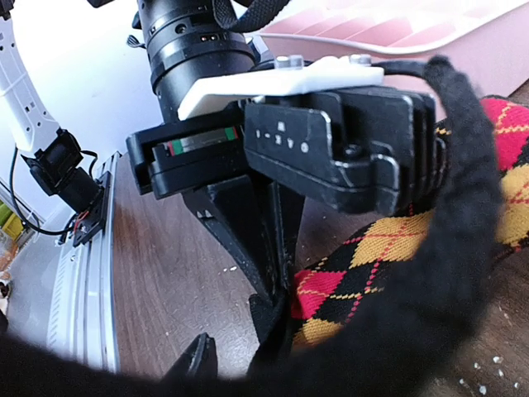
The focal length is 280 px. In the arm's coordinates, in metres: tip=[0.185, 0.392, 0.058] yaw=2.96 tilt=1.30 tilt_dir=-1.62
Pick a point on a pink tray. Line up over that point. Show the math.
Pink tray: pixel (482, 33)
Going straight down, the gripper lands at: (315, 371)
Offset right in the image: about 0.161 m
Offset up in the image: about 0.118 m
Image right, in the arm's axes = (cos(yaw), sin(yaw)) = (cos(2.96), sin(2.96)) = (-0.984, 0.181)
Image up, in the arm's axes = (-sin(yaw), cos(yaw)) = (-0.181, -0.984)
Move = offset right * image right + offset up * image up = 0.161 * (-0.984, 0.181) + 0.118 * (-0.181, -0.984) = (-0.180, -0.087) m
Target = tip + move = (0.185, 0.392) + (-0.180, -0.087) = (0.005, 0.305) m
Distance to move = sqrt((-0.180)^2 + (-0.087)^2) = 0.200 m
Lined up to begin with (within 0.02 m)? 0.200 >= 0.02, so no
